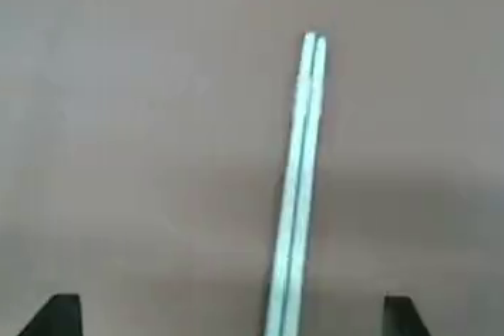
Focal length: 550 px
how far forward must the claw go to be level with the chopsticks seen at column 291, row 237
Roughly 10 centimeters.
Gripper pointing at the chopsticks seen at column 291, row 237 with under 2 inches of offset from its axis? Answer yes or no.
Yes.
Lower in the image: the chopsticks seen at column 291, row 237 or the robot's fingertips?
The robot's fingertips.
